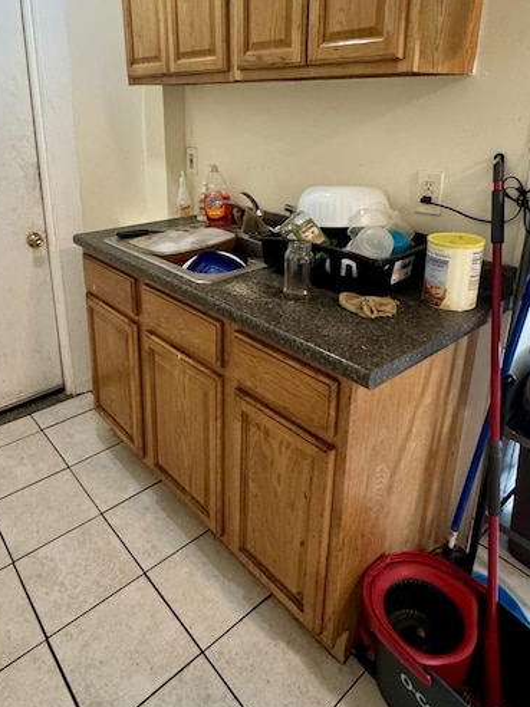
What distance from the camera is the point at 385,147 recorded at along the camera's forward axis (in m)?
1.50

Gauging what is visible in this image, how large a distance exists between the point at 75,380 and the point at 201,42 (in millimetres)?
1734

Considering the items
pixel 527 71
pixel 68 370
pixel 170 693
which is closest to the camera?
pixel 527 71

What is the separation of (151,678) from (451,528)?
93cm

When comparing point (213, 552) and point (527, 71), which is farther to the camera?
point (213, 552)

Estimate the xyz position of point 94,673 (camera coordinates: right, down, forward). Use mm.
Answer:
(-454, 801, 1427)

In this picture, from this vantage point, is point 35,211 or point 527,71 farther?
point 35,211

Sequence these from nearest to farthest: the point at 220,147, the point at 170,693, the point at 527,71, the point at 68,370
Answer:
the point at 527,71 < the point at 170,693 < the point at 220,147 < the point at 68,370

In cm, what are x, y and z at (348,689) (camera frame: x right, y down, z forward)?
(20, 81, 144)

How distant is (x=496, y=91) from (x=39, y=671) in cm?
196

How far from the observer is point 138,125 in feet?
7.13

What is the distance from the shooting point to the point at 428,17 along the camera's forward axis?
105 centimetres

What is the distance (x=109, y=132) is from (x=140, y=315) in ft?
3.45

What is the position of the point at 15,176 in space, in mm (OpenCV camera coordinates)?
(-1103, -784, 1932)

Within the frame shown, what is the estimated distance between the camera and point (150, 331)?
5.34ft

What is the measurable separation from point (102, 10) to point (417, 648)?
2524mm

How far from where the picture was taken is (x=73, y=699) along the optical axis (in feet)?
4.51

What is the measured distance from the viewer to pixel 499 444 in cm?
132

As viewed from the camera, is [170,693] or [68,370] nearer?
[170,693]

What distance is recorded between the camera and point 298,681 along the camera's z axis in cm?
144

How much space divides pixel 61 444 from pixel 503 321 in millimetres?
1817

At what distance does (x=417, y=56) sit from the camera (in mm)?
1077

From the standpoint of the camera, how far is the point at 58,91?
1.84 meters
